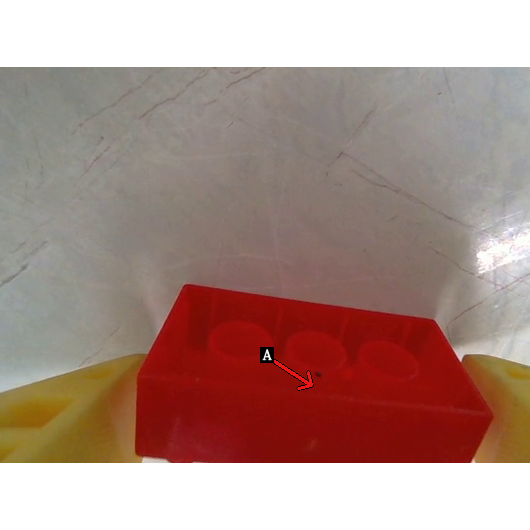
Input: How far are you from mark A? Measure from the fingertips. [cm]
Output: 2.3
